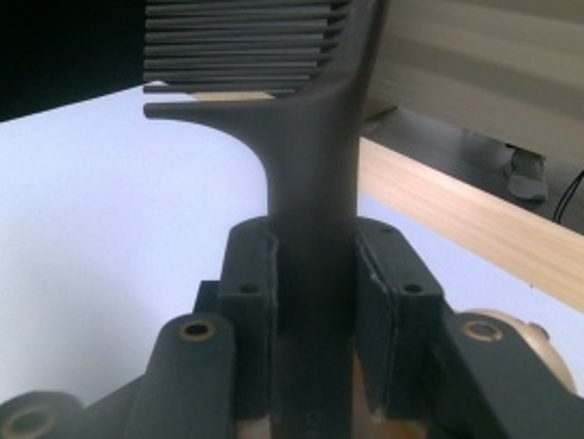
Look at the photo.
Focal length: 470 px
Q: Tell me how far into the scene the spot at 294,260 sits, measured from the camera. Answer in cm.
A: 9.1
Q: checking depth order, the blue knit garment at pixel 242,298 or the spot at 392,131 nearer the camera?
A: Blue knit garment not visible
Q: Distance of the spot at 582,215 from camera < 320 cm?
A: Yes
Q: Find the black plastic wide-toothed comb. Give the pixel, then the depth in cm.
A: 298,110, 8.4 cm
